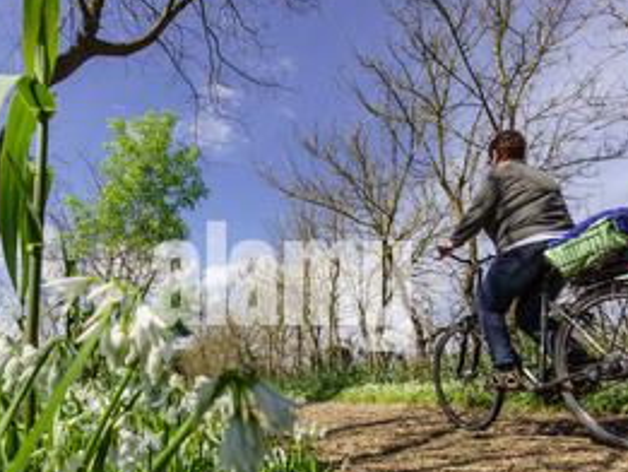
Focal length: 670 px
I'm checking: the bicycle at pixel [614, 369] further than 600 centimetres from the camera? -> nope
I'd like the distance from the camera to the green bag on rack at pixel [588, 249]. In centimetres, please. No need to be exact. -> 304 centimetres, roughly.
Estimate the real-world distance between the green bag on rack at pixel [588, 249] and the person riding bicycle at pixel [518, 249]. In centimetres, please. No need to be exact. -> Looks like 53 centimetres.
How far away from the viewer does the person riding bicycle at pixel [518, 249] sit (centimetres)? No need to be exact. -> The person riding bicycle at pixel [518, 249] sits about 355 centimetres away.
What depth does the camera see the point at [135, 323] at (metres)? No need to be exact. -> Looks like 1.12 metres.
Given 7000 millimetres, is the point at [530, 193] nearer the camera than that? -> yep
